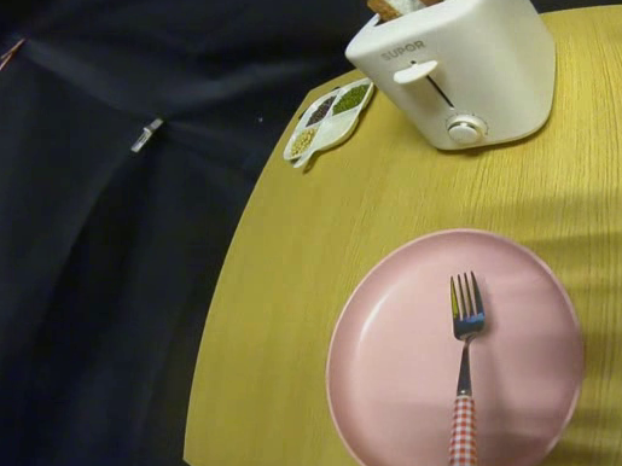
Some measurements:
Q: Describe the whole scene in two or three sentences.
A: A pink plate with a fork on it sits on a light wood-grain table; the fork has a red and white checked handle. Behind it are a white toaster with bread sticking out of the top and a small white sectioned dish holding what look like beans or grains. The area to the left of the table is dark, with what looks like black fabric.
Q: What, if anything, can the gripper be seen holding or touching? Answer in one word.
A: Nothing
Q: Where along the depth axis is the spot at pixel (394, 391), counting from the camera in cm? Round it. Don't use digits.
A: Twenty-seven centimetres
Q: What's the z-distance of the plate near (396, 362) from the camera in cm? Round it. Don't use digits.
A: Twenty-eight centimetres
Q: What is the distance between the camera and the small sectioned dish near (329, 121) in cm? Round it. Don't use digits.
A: Sixty centimetres
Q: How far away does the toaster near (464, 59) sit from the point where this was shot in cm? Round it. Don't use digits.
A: Twenty-five centimetres
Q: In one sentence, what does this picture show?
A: It shows a wood-grain table with a fork on a pink plate, a white toaster and a small divided dish of beans or grains, against a dark background.
